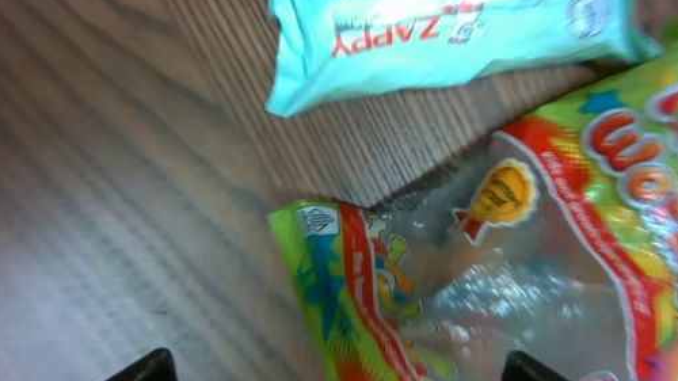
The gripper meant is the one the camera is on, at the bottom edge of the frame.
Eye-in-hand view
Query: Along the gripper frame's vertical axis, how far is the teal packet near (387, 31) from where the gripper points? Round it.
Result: up 7 cm
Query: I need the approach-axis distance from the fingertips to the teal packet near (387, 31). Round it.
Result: approx. 7 cm
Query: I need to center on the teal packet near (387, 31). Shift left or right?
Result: right
